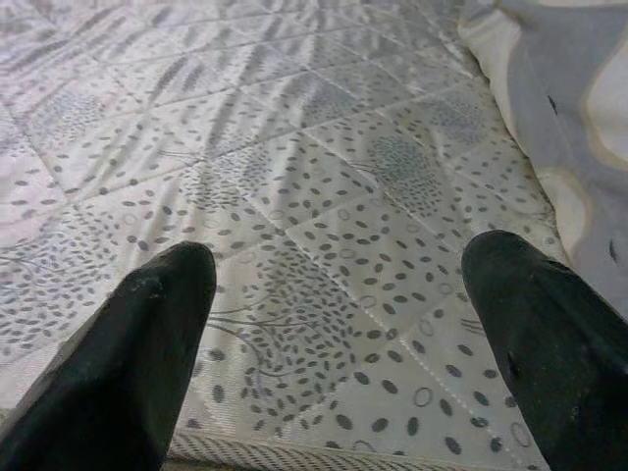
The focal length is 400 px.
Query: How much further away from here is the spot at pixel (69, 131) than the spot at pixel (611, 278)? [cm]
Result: 8.8 centimetres
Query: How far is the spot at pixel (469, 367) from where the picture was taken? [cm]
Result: 22.1 centimetres
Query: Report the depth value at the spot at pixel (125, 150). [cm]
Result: 32.5 centimetres
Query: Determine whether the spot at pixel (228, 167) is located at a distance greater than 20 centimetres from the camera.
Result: yes
